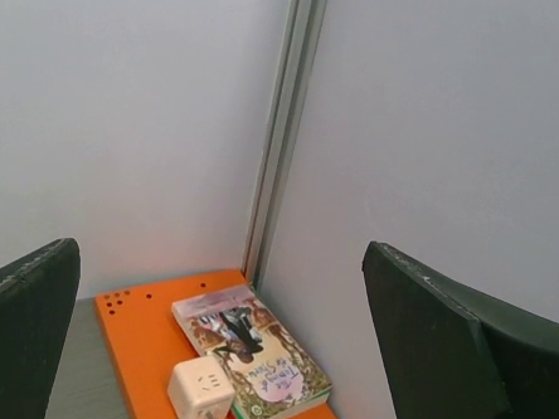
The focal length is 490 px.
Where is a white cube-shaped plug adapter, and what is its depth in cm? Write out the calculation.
Position in the image: (199, 388)
Edges: (171, 402), (228, 380)
Apparent size = √((228 - 171)² + (402 - 380)²) = 61 px
Physical size ≈ 7.1 cm
Distance from the camera = focal length × physical size / apparent size = 490 × 7.1 / 61 = 57.0 cm
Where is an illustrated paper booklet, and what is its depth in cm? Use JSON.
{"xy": [278, 381], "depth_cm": 60.7}
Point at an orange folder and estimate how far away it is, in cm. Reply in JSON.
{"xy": [146, 341], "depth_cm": 65.3}
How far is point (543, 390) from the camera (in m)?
0.064
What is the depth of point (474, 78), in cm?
39.6
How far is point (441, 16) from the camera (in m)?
0.422
